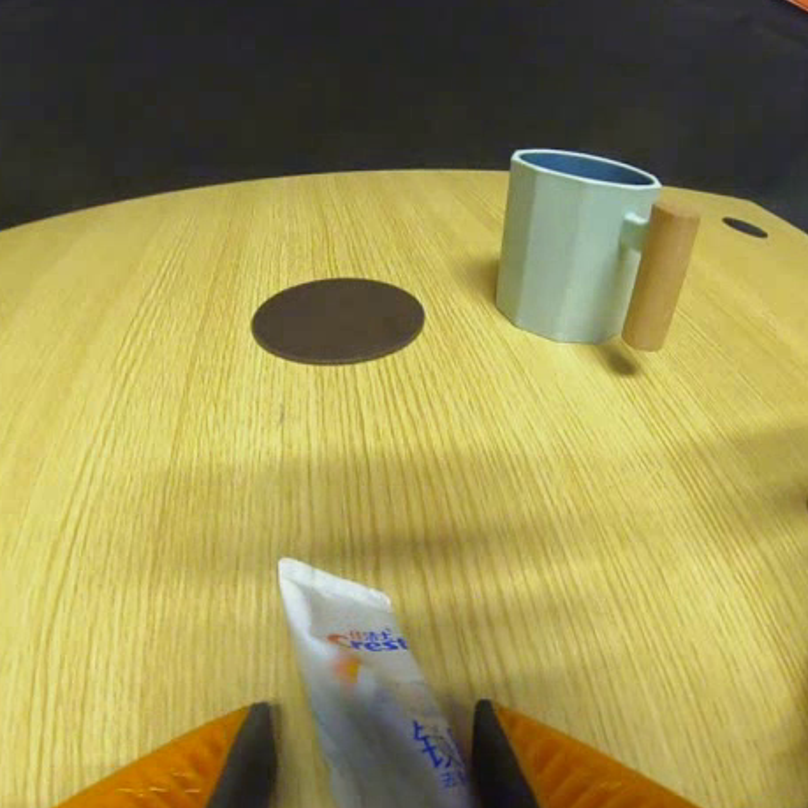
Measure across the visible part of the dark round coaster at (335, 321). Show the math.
Actual span ≈ 9.5 cm
Opposite edges: (252, 322), (425, 322)
Span in pixels = 425 − 252 = 173 px
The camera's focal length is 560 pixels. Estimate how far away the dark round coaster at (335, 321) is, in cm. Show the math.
Depth = focal length × actual span / span in pixels = 560 × 9.5 / 173 = 30.8 cm
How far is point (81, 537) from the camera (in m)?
0.201
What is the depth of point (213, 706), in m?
0.156
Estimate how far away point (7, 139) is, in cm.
36.4
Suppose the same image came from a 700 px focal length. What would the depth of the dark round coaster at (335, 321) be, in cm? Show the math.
Depth = focal length × actual span / span in pixels = 700 × 9.5 / 173 = 38.4 cm
